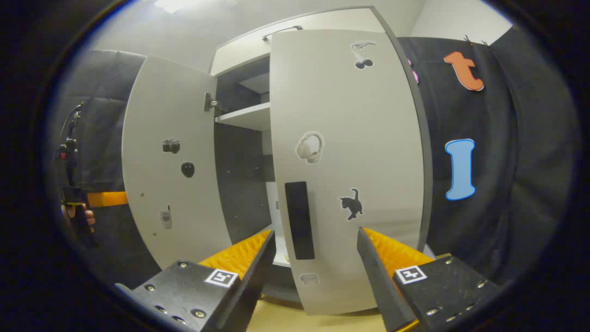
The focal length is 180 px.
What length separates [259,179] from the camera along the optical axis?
667mm

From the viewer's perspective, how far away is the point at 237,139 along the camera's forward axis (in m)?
0.55

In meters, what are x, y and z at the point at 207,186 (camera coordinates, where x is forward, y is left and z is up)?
(0.409, 0.226, -0.060)

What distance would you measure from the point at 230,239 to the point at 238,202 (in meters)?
0.14

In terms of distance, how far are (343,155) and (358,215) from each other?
11.3cm

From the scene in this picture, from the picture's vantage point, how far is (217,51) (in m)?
0.41

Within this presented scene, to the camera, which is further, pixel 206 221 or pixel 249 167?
pixel 249 167

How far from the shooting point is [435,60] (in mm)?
471

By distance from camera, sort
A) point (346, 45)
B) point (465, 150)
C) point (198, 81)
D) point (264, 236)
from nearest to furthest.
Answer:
point (264, 236), point (346, 45), point (198, 81), point (465, 150)

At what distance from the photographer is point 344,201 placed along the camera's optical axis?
0.852 ft

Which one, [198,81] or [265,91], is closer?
[198,81]

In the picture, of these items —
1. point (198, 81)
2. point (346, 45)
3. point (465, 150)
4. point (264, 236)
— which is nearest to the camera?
point (264, 236)

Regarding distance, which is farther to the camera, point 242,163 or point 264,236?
point 242,163

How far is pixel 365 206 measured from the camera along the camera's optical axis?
10.04 inches

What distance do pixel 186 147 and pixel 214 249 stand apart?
30.0 cm

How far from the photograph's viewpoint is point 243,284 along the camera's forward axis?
72mm

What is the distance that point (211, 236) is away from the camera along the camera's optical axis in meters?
0.39

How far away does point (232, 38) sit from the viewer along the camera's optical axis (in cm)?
39.4

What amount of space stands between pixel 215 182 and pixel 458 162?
893 mm

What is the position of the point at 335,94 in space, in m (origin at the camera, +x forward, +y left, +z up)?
(0.249, -0.062, 0.129)

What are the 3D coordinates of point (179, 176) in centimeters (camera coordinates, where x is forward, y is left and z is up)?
(33.3, 26.3, -2.9)

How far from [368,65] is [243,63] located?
0.33m

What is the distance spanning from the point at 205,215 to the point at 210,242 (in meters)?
0.08
